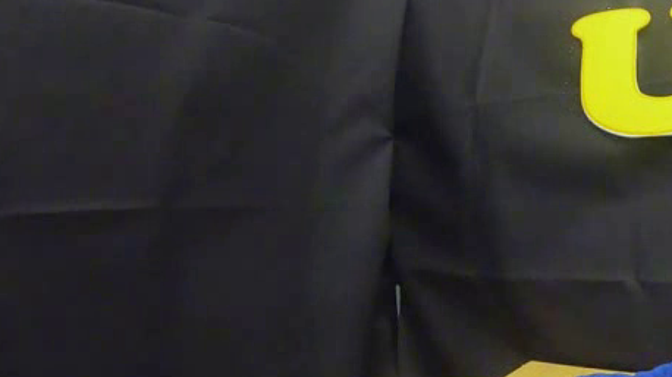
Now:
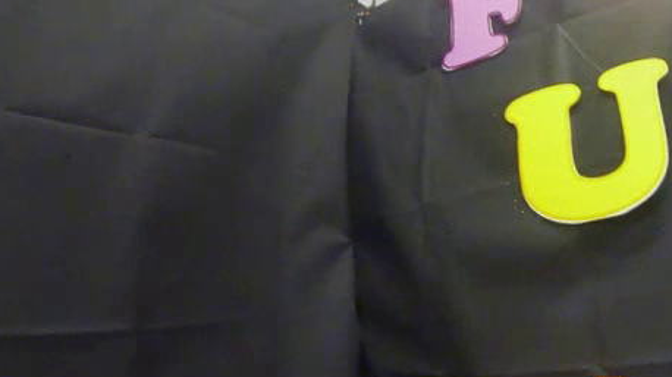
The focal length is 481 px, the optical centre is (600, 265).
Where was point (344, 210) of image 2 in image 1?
[389, 106]
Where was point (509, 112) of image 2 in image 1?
[576, 27]
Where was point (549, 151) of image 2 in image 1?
[613, 67]
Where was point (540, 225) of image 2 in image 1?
[594, 134]
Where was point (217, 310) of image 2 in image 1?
[249, 196]
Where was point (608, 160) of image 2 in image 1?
[671, 82]
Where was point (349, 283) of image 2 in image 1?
[385, 182]
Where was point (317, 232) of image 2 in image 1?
[359, 125]
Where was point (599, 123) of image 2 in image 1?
[666, 48]
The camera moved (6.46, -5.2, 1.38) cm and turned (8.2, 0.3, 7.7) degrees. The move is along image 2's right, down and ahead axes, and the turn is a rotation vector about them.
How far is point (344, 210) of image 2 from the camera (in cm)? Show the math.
Match in image 1: (389, 106)
Lens distortion: too large to triangulate
Depth ≈ 99.0 cm
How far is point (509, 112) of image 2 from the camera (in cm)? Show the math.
Match in image 1: (576, 27)
Lens distortion: too large to triangulate
Depth ≈ 88.3 cm
